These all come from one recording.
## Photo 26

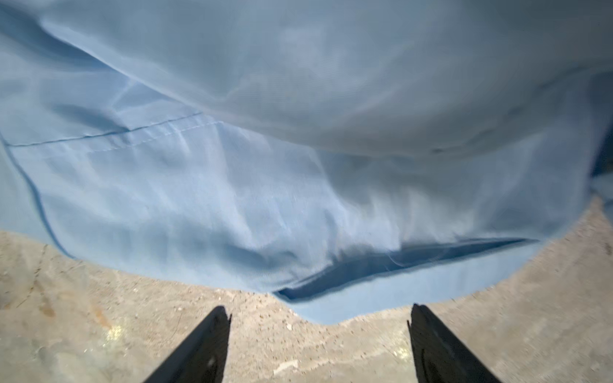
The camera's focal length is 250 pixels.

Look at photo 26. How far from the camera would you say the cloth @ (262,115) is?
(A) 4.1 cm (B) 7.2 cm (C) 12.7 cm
C
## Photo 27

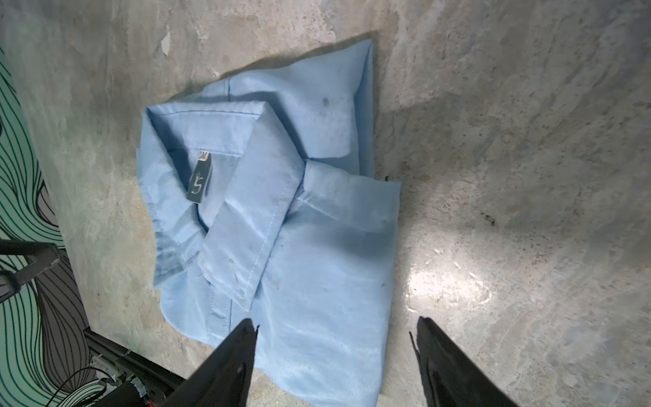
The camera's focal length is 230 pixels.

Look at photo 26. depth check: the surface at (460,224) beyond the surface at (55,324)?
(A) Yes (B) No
B
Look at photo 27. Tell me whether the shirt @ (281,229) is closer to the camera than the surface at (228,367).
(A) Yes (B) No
B
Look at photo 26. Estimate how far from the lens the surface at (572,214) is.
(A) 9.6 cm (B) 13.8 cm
B
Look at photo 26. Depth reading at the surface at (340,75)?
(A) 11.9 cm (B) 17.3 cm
A
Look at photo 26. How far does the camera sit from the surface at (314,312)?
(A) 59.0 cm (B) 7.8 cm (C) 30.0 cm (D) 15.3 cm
D
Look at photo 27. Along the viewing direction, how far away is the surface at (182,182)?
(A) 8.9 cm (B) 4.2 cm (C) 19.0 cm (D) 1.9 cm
C
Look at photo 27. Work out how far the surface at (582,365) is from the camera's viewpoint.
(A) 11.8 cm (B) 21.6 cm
A
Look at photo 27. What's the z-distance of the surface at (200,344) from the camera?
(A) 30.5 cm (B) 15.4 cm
A
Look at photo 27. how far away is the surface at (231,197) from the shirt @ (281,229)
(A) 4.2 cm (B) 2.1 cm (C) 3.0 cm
A
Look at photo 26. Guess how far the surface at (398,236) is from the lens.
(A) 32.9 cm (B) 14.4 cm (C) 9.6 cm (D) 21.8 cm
B
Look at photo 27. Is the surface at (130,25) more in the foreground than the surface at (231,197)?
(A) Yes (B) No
B
